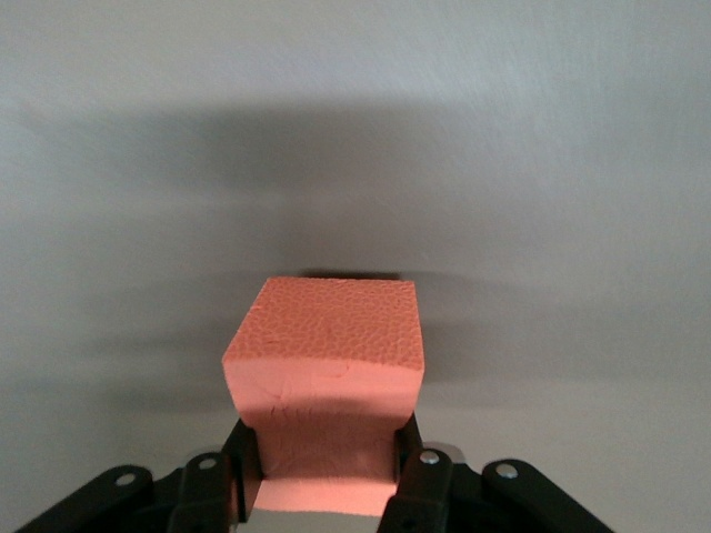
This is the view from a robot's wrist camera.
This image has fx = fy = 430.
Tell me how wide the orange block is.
around 0.054 m
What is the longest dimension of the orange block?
around 0.081 m
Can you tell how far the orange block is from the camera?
around 0.120 m
